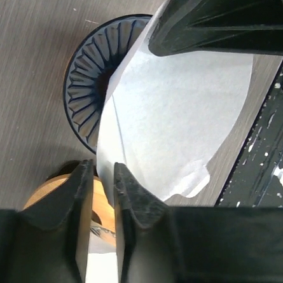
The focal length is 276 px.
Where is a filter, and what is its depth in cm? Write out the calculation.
Location: (174, 111)
Endpoints: (108, 83), (224, 138)
Size in the image = sqrt((224 - 108)^2 + (138 - 83)^2) = 128 px
Actual size: about 7.1 cm
Distance from the camera = focal length * actual size / size in the image = 276 * 7.1 / 128 = 15.3 cm
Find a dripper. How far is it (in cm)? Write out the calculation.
Location: (85, 92)
Endpoints: (73, 131), (118, 17)
Size in the image = sqrt((118 - 73)^2 + (131 - 17)^2) = 123 px
Actual size: about 7.3 cm
Distance from the camera = focal length * actual size / size in the image = 276 * 7.3 / 123 = 16.4 cm
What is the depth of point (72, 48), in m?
0.348
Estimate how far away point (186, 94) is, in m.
0.155
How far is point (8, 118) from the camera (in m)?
0.356
